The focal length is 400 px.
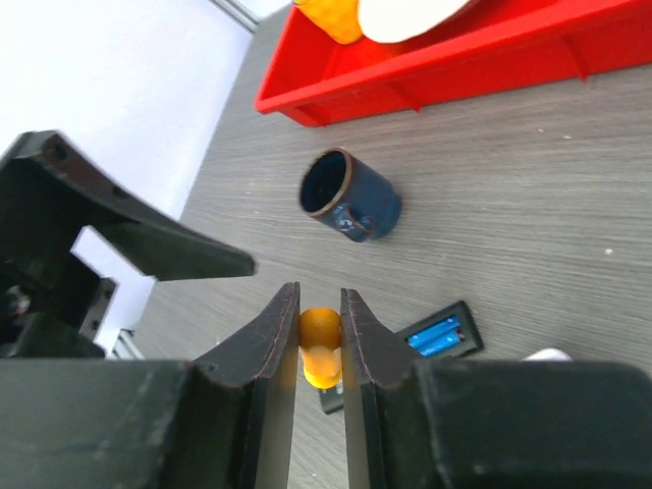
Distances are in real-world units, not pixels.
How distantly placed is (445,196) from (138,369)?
1.091 feet

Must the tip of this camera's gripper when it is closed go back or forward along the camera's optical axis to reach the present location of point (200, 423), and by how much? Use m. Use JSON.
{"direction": "back", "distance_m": 0.109}

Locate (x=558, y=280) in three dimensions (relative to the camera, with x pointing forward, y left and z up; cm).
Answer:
(25.4, -14.8, -2.3)

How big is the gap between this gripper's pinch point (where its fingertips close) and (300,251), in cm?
31.8

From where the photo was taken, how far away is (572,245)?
10.06 inches

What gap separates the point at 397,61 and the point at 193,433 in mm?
335

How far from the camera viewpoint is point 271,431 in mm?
65

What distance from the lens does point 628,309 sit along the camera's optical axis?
0.223 metres

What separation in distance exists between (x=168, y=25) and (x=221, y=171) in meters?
0.342

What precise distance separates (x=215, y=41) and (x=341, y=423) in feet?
2.695

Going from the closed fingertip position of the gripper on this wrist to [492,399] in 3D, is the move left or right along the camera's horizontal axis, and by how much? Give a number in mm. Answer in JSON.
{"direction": "right", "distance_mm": 16}

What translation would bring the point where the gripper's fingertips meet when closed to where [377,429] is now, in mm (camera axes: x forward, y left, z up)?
(-95, -10, -7)

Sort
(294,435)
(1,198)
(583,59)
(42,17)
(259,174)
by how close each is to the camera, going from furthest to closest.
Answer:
(42,17) > (259,174) > (294,435) > (583,59) > (1,198)

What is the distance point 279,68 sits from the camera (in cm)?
50.8

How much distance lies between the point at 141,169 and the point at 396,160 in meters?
0.598

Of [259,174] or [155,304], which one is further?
[155,304]

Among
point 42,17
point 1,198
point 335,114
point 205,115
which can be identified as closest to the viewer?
point 1,198

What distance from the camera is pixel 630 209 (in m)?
0.238

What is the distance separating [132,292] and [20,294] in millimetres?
692

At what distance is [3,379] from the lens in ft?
0.108

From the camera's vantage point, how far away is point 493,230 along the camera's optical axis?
0.298 m

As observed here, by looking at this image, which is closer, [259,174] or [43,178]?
[43,178]

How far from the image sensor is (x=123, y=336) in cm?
79.6

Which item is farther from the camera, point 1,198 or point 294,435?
point 294,435

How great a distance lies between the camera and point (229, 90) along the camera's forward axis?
0.845 meters

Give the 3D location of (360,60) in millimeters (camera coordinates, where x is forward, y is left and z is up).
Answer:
(503, -41, 232)

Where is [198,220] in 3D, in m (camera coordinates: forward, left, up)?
(0.717, 0.233, 0.042)
